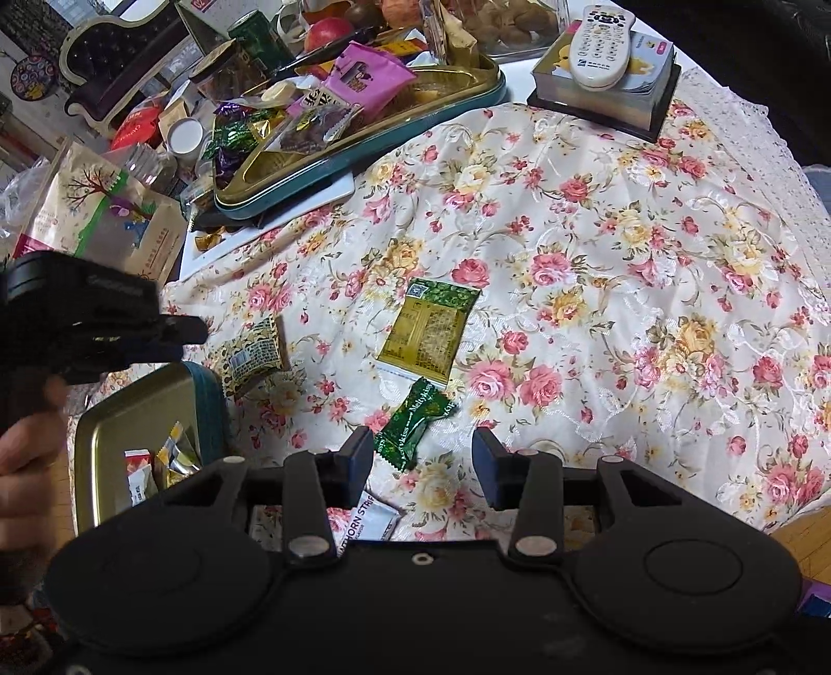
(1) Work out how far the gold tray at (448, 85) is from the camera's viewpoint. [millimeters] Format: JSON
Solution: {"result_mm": 305}
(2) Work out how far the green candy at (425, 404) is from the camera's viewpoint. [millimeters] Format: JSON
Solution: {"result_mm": 243}
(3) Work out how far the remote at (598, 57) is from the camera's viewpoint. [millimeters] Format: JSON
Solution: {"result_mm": 223}
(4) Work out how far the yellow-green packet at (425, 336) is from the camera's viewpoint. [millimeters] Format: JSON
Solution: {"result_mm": 257}
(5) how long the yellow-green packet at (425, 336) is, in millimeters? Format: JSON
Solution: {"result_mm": 69}
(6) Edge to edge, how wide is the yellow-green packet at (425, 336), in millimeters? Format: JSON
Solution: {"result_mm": 47}
